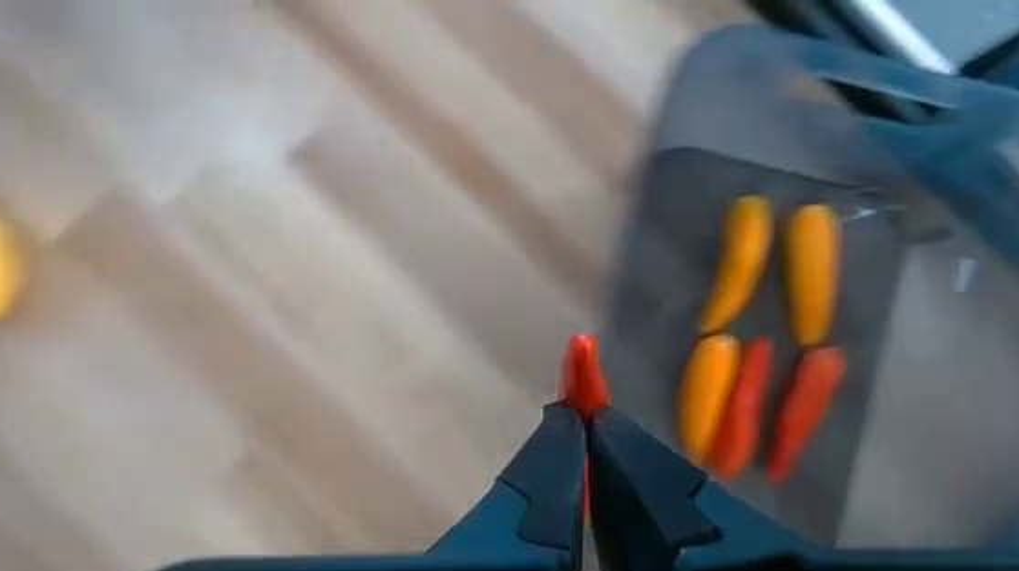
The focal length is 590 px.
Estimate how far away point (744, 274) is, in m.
0.236
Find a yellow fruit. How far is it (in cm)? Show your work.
Pixel: (747, 236)
Opposite edges: (724, 324), (756, 197)
Size in the image = √((756 − 724)² + (324 − 197)²) = 131 px
Actual size ≈ 5.3 cm
Distance = focal length × actual size / size in the image = 590 × 5.3 / 131 = 23.9 cm
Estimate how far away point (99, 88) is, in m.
0.243
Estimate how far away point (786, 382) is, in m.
0.249
